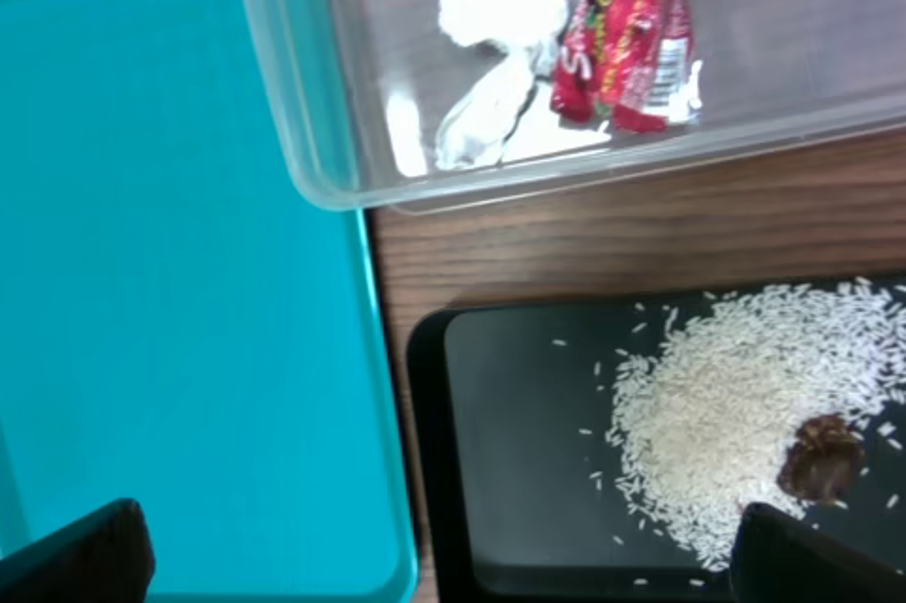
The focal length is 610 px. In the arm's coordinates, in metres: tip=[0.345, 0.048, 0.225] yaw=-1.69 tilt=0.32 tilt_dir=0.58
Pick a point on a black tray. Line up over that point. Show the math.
Black tray: pixel (538, 575)
Where the gripper would land: (533, 299)
Error right in the picture ≈ 0.009 m
Error up in the picture ≈ -0.159 m
Picture right, in the arm's axes = (cos(yaw), sin(yaw)) = (cos(-1.69), sin(-1.69)) = (-0.119, -0.993)
Picture up, in the arm's axes = (-sin(yaw), cos(yaw)) = (0.993, -0.119)
Move = error right * picture right + error up * picture up = 0.009 * (-0.119, -0.993) + (-0.159) * (0.993, -0.119) = (-0.159, 0.010) m
Goal = tip + move = (0.345, 0.048) + (-0.159, 0.010) = (0.186, 0.058) m
Distance to move = sqrt((-0.159)^2 + 0.010^2) = 0.159 m
Lined up to begin with (within 0.02 m)? 0.159 >= 0.02, so no
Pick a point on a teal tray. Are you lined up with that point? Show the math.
Teal tray: pixel (153, 293)
Where the gripper would land: (533, 299)
Error right in the picture ≈ -0.229 m
Error up in the picture ≈ -0.007 m
Picture right, in the arm's axes = (cos(yaw), sin(yaw)) = (cos(-1.69), sin(-1.69)) = (-0.119, -0.993)
Picture up, in the arm's axes = (-sin(yaw), cos(yaw)) = (0.993, -0.119)
Move = error right * picture right + error up * picture up = -0.229 * (-0.119, -0.993) + (-0.007) * (0.993, -0.119) = (0.020, 0.228) m
Goal = tip + move = (0.345, 0.048) + (0.020, 0.228) = (0.365, 0.276) m
Distance to move = sqrt(0.020^2 + 0.228^2) = 0.229 m
Lined up (within 0.02 m)? 0.229 >= 0.02, so no
